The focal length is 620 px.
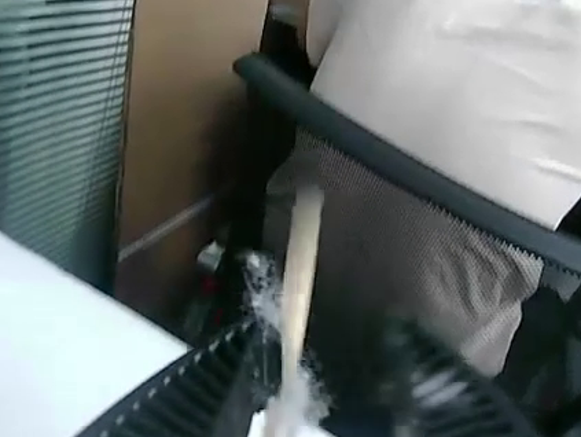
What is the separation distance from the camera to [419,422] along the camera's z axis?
97mm

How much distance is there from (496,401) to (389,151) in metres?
0.384

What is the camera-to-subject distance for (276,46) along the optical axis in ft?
4.236

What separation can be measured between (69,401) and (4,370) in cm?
4.7

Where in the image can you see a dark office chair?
(433, 228)

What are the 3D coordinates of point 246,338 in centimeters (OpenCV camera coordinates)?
(-0.9, 2.5, 12.7)

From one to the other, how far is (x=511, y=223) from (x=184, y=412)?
0.391 m

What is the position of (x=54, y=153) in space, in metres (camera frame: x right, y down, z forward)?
(-0.352, -0.097, 0.939)

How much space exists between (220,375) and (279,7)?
1206 millimetres

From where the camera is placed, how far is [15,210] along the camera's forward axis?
0.930 metres

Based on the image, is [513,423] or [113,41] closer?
[513,423]

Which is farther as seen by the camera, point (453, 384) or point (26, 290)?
point (26, 290)

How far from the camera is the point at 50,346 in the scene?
0.431m

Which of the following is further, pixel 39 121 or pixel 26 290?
pixel 39 121

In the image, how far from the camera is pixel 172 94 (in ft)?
3.496

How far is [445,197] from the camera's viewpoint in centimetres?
46.1

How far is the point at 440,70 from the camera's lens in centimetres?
68.3

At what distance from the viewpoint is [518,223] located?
44.9 cm
